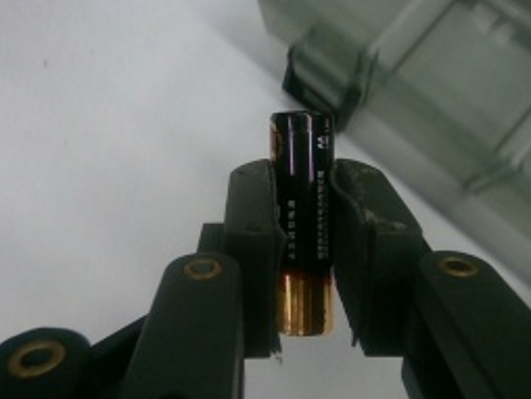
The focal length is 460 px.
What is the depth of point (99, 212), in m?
0.17
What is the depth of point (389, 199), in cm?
8.5
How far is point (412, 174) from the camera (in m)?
0.16
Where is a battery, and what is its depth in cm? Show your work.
Location: (302, 130)
Edge pixels: (302, 111), (302, 335)
Apparent span = 335 - 111 = 224 px
Physical span ≈ 4.7 cm
Distance = focal length * physical span / apparent span = 460 * 4.7 / 224 = 9.7 cm
